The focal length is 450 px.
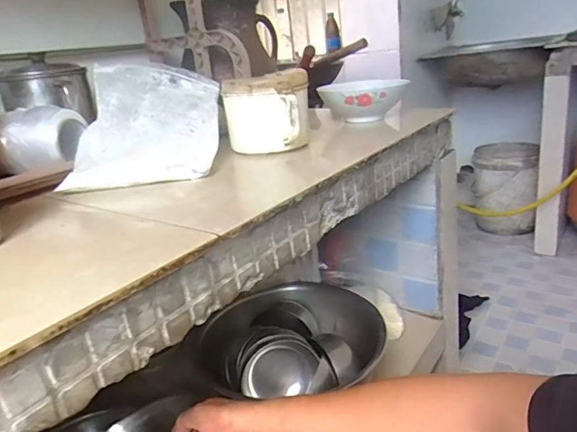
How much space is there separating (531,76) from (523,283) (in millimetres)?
799

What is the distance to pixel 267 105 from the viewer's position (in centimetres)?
56.8

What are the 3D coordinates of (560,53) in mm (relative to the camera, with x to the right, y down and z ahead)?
(934, -559, 1556)

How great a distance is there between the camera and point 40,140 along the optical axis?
0.534 metres

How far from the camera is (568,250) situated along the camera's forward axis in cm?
189.0

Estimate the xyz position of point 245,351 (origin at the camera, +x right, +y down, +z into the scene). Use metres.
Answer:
(-0.061, 0.193, 0.644)

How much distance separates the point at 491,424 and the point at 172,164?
402 millimetres

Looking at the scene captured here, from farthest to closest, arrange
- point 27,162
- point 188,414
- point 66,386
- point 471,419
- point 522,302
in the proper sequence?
point 522,302, point 27,162, point 188,414, point 471,419, point 66,386

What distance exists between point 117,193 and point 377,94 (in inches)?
16.13

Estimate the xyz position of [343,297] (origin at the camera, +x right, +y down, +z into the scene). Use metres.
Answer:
(0.092, 0.137, 0.763)

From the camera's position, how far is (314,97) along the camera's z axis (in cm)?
76.7

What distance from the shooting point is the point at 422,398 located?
1.283 feet

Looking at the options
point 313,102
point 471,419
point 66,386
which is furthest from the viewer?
point 313,102

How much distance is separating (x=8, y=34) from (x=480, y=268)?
5.418 feet

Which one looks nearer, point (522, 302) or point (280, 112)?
point (280, 112)

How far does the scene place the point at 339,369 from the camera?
64.2 cm

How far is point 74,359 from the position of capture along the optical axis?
0.921ft

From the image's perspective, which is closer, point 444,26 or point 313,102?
point 313,102

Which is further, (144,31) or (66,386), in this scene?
(144,31)

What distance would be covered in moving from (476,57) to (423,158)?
1.314m

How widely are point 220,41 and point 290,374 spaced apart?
1.776ft

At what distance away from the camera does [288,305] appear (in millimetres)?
738

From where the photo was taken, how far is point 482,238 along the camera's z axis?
6.587 ft
